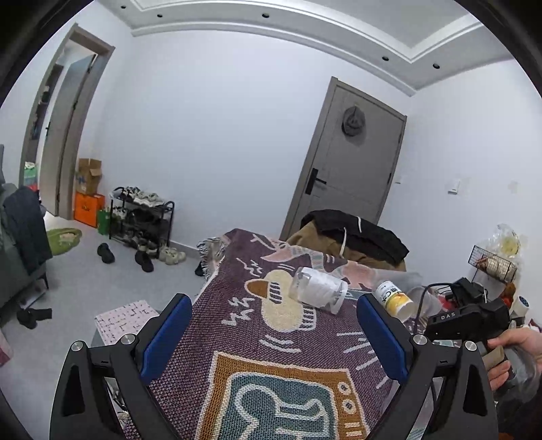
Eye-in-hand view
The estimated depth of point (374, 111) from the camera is 1.59 m.
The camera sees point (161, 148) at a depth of 1.63 m.
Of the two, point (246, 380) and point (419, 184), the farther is point (419, 184).
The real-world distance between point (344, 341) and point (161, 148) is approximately 2.02 m.
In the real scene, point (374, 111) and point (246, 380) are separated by 2.20 m, point to point.
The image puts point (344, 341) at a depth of 0.31 m.
